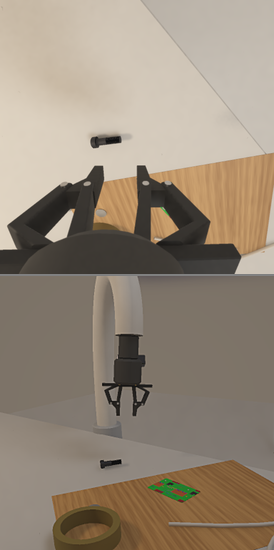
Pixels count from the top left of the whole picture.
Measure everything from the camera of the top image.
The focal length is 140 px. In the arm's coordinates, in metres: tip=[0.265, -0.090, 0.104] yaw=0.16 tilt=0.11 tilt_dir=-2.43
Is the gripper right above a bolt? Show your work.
Bolt: at (104, 141)
Spot straight below the gripper: (132, 128)
Gap right in the image ~ -0.042 m
Gap up in the image ~ -0.017 m
Image right, in the arm's axes = (cos(yaw), sin(yaw)) = (cos(0.16), sin(0.16)) = (0.987, 0.159)
Image up, in the arm's axes = (-sin(yaw), cos(yaw)) = (-0.159, 0.987)
Move = gap right * image right + gap up * image up = -0.042 * (0.987, 0.159) + (-0.017) * (-0.159, 0.987) = (-0.039, -0.023) m
Goal = tip + move = (0.265, -0.090) + (-0.039, -0.023) = (0.226, -0.113) m
Length of the move = sqrt((-0.039)**2 + (-0.023)**2) = 0.045 m
Lined up (within 0.02 m)? 0.045 >= 0.02, so no
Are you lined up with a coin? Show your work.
Coin: at (100, 212)
Spot straight below the gripper: (132, 128)
Gap right in the image ~ -0.066 m
Gap up in the image ~ -0.196 m
Image right, in the arm's axes = (cos(yaw), sin(yaw)) = (cos(0.16), sin(0.16)) = (0.987, 0.159)
Image up, in the arm's axes = (-sin(yaw), cos(yaw)) = (-0.159, 0.987)
Move = gap right * image right + gap up * image up = -0.066 * (0.987, 0.159) + (-0.196) * (-0.159, 0.987) = (-0.034, -0.204) m
Goal = tip + move = (0.265, -0.090) + (-0.034, -0.204) = (0.231, -0.294) m
Length of the move = sqrt((-0.034)**2 + (-0.204)**2) = 0.207 m
Lined up (within 0.02 m)? 0.207 >= 0.02, so no
